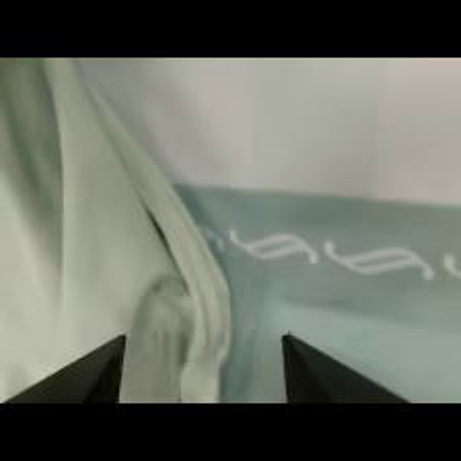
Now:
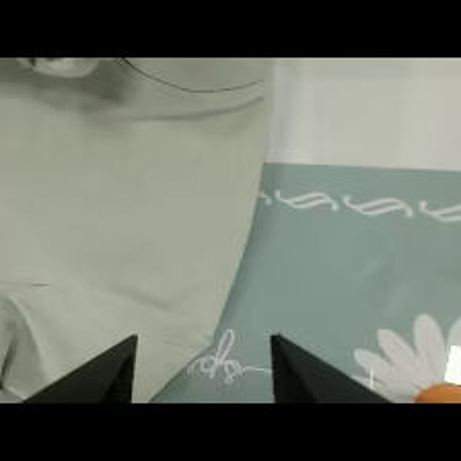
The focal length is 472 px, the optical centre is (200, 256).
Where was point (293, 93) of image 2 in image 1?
out of view
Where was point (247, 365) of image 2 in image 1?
out of view
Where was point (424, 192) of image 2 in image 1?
out of view
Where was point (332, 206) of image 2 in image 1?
moved
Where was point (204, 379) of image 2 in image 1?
out of view
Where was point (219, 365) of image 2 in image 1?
out of view
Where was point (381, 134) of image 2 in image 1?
out of view
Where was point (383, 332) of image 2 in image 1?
out of view
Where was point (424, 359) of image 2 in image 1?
out of view
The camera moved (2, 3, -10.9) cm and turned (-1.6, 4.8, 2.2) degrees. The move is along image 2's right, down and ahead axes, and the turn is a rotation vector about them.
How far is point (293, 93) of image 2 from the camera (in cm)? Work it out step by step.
Match in image 1: out of view, so can't triangulate
Estimated depth: about 23.3 cm
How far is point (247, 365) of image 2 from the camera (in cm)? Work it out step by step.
Match in image 1: out of view, so can't triangulate
Estimated depth: about 32.6 cm
